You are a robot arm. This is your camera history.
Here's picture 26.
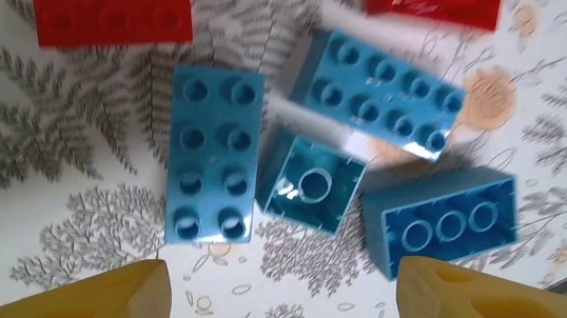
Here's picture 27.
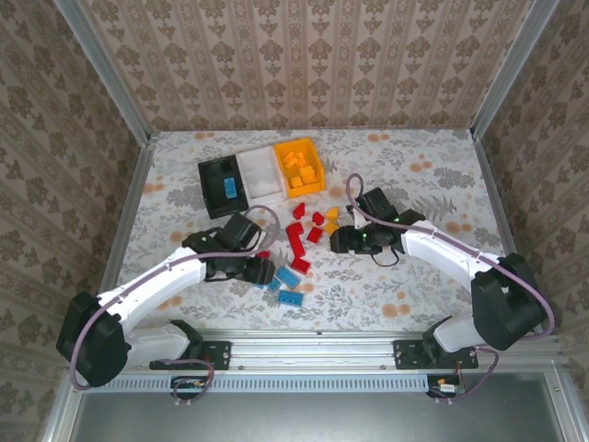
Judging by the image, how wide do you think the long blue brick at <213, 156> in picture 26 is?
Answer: About 31 mm
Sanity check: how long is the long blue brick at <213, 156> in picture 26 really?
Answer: About 61 mm
